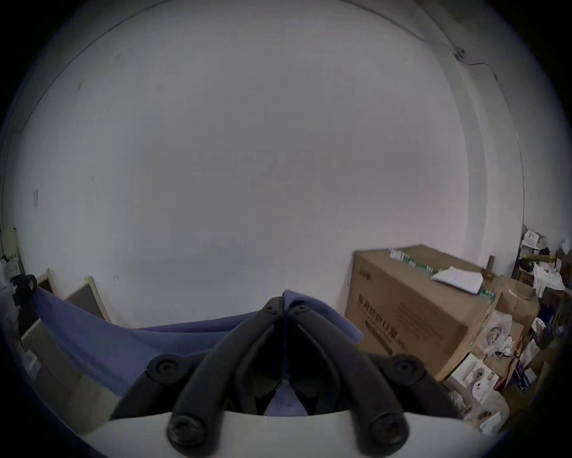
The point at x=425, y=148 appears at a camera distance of 67.6 cm.
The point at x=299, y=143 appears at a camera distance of 61.3 cm.
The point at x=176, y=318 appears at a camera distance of 68.2 cm.
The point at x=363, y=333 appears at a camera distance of 63.9 cm.
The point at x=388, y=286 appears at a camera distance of 52.0 cm.
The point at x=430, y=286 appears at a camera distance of 39.7 cm.
